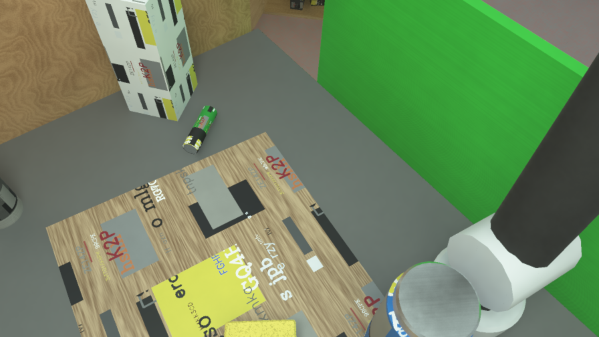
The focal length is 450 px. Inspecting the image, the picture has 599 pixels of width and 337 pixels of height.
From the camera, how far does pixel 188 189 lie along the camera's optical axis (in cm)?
55.6

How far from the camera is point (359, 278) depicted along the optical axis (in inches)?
19.63

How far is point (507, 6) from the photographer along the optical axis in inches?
92.90

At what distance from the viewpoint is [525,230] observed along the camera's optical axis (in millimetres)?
336

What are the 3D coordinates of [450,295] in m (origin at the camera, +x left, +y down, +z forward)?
(-0.115, 0.097, 0.341)

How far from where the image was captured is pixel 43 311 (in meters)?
0.467

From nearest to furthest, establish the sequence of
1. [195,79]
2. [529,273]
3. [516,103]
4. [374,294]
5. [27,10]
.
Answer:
[529,273], [374,294], [27,10], [516,103], [195,79]

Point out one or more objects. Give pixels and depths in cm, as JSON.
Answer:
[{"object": "battery", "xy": [200, 130], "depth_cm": 58.9}]

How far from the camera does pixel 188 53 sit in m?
0.607

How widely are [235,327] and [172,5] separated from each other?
1.215 feet

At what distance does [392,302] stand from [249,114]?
14.46 inches

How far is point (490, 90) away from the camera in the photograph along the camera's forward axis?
0.624m

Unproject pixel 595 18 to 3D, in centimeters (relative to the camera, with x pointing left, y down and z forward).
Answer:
(-154.6, -78.3, 233.0)

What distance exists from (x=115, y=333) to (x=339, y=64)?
63.0cm

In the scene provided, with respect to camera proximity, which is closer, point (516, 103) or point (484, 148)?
point (516, 103)

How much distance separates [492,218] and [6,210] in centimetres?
51.2

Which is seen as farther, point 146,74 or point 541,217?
point 146,74

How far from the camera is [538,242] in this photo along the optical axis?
0.336 m
